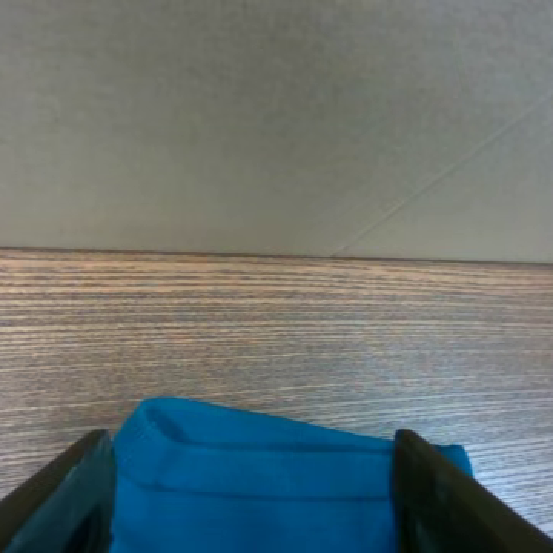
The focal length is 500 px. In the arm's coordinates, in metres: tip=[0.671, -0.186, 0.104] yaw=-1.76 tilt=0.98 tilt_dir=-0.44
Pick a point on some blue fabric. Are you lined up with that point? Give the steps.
Blue fabric: pixel (241, 481)
Where the gripper would land if it went straight down: (155, 490)
Offset right in the picture ~ 0.033 m
Offset up in the picture ~ 0.005 m
Picture right, in the arm's axes = (cos(yaw), sin(yaw)) = (cos(-1.76), sin(-1.76)) = (-0.188, -0.982)
Picture up, in the arm's axes = (-sin(yaw), cos(yaw)) = (0.982, -0.188)
Move = offset right * picture right + offset up * picture up = 0.033 * (-0.188, -0.982) + 0.005 * (0.982, -0.188) = (-0.001, -0.033) m
Goal = tip + move = (0.671, -0.186) + (-0.001, -0.033) = (0.670, -0.219) m
Length of the move = sqrt((-0.001)**2 + (-0.033)**2) = 0.033 m
Lined up (within 0.02 m)? 0.033 >= 0.02, so no
